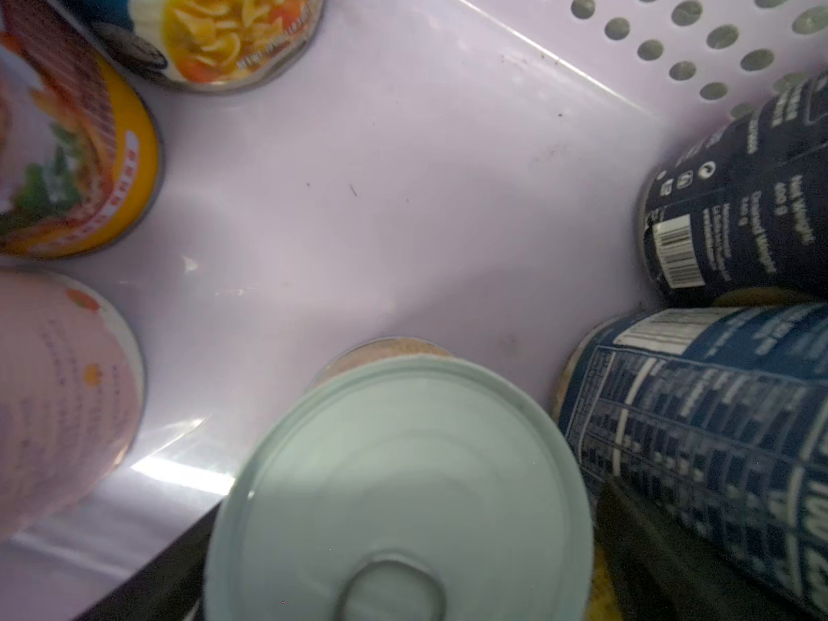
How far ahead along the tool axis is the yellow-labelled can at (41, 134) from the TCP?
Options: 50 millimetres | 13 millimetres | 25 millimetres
25 millimetres

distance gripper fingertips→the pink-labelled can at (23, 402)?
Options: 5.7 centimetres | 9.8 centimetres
9.8 centimetres

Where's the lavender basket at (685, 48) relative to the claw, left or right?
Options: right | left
right

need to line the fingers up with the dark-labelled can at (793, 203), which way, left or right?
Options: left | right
right

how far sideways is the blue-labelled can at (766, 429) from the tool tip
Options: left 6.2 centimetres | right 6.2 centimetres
right 6.2 centimetres

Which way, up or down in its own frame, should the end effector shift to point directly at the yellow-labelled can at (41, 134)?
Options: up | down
up

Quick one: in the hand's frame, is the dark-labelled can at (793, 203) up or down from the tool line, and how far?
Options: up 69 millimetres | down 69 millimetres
up 69 millimetres

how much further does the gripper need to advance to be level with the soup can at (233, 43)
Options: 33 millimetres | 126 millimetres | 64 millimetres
64 millimetres

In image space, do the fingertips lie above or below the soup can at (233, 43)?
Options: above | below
below

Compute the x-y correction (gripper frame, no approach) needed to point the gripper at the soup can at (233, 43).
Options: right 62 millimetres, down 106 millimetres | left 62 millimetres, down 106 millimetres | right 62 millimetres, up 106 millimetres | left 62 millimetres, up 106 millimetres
left 62 millimetres, up 106 millimetres

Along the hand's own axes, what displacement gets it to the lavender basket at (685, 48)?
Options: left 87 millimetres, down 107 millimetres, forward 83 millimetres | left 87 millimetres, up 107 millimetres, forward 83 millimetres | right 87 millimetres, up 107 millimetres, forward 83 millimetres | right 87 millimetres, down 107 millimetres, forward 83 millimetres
right 87 millimetres, up 107 millimetres, forward 83 millimetres

